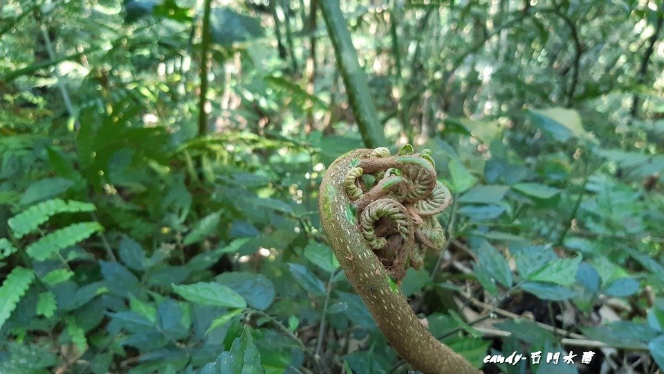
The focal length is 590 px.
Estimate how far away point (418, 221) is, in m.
0.467
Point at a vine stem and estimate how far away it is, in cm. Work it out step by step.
Location: (324, 314)
Edge pixels: (317, 356), (332, 271)
Size in pixels = √((332 − 317)² + (356 − 271)²) = 86 px
Real size ≈ 8.0 cm
Distance from the camera = focal length × real size / size in pixels = 590 × 8.0 / 86 = 54.9 cm
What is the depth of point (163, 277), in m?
0.672
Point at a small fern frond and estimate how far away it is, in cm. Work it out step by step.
Location: (44, 214)
Edge pixels: (9, 226), (93, 203)
Size in pixels = √((93 − 9)² + (226 − 203)²) = 87 px
Real size ≈ 9.0 cm
Distance from the camera = focal length × real size / size in pixels = 590 × 9.0 / 87 = 61.0 cm
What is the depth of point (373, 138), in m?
0.759
